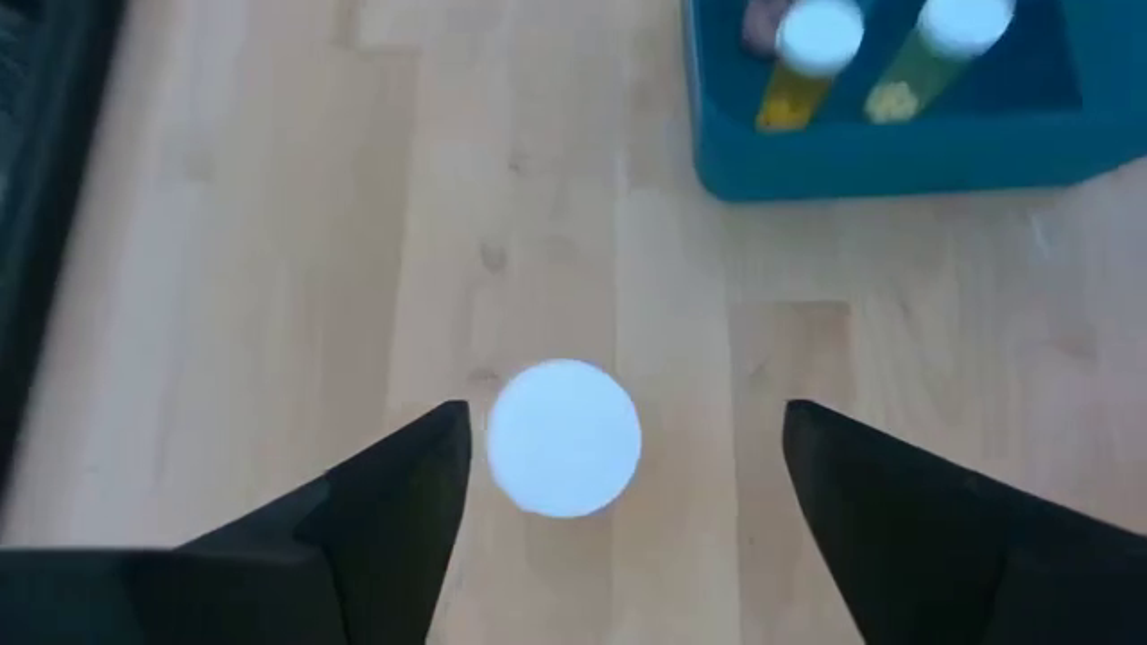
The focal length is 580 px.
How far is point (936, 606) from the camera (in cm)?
6.9
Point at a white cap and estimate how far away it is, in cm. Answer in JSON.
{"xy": [821, 25], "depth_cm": 19.2}
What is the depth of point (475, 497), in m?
0.227
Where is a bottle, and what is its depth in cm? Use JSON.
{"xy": [961, 25], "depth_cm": 19.0}
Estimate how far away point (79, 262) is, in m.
0.266
